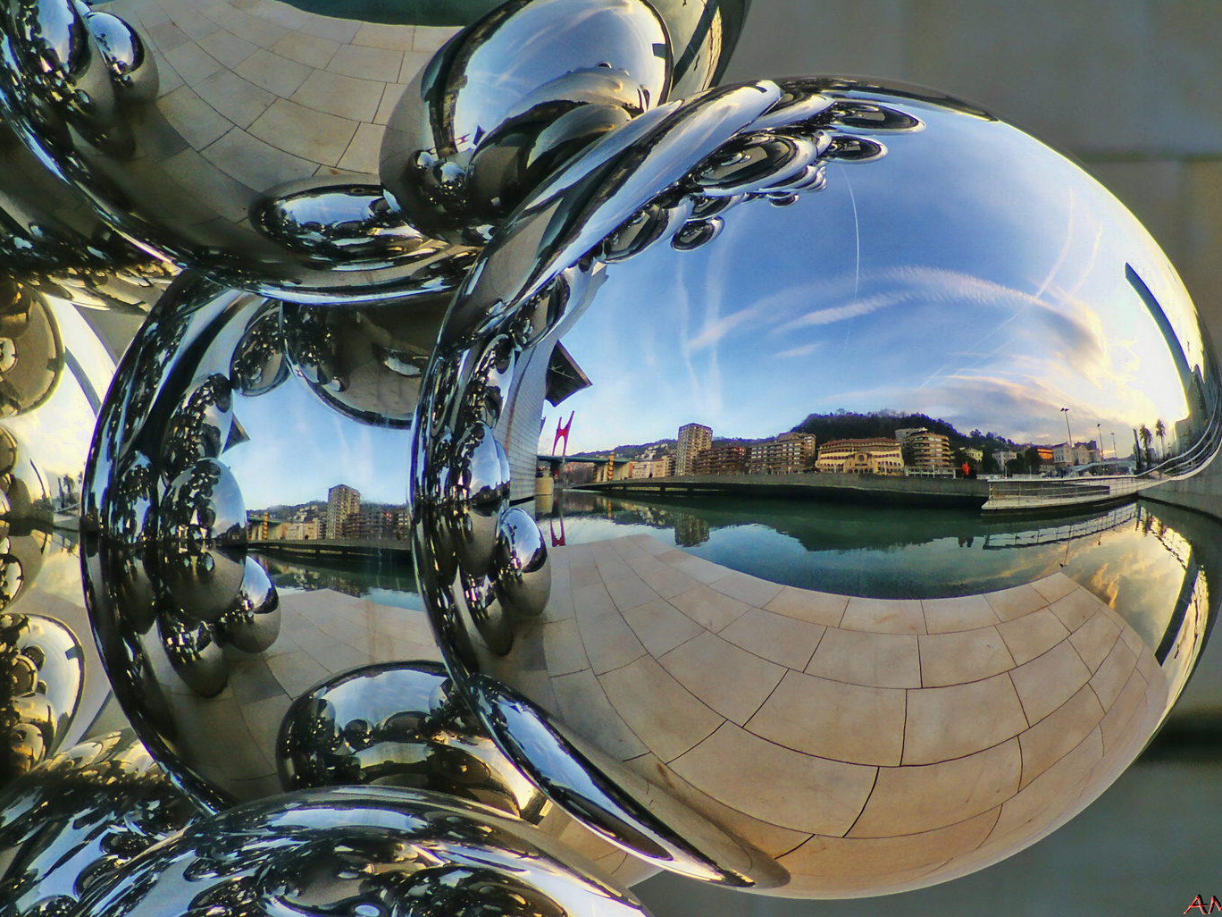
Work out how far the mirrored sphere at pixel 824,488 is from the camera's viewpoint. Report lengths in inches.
The mirrored sphere at pixel 824,488 sits about 70.9 inches away.

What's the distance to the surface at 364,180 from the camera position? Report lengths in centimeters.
Looks like 233.0 centimeters.

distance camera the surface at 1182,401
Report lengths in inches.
I'd say 75.9 inches.

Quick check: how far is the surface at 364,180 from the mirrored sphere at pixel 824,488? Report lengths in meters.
Roughly 0.934 meters in a straight line.

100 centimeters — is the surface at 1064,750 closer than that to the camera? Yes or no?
no

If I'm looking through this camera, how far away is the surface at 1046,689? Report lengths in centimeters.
About 190.9 centimeters from the camera.

